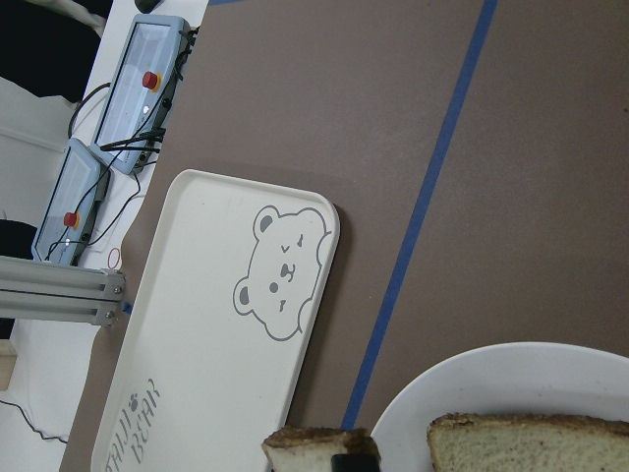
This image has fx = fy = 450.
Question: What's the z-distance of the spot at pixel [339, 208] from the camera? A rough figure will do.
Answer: Around 37 cm

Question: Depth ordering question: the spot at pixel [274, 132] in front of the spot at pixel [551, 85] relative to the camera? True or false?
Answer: False

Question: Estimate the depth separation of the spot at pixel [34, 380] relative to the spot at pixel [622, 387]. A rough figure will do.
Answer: Around 79 cm

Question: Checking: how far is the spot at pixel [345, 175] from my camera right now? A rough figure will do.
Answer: Around 37 cm

